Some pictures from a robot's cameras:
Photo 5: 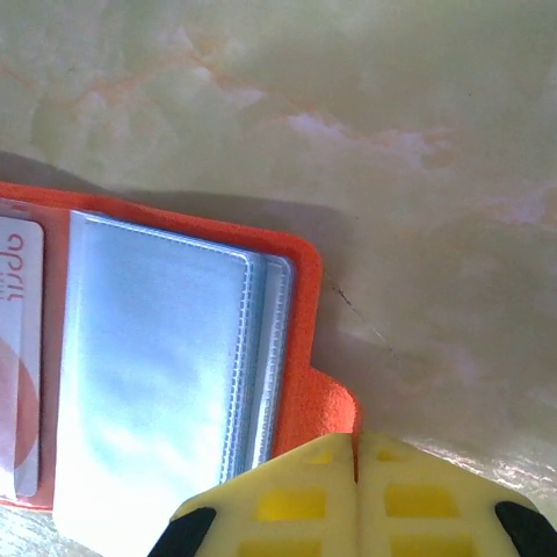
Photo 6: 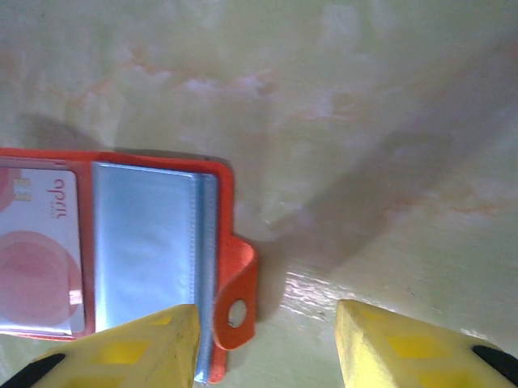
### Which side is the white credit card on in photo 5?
left

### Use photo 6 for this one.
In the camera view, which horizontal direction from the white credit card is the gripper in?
right

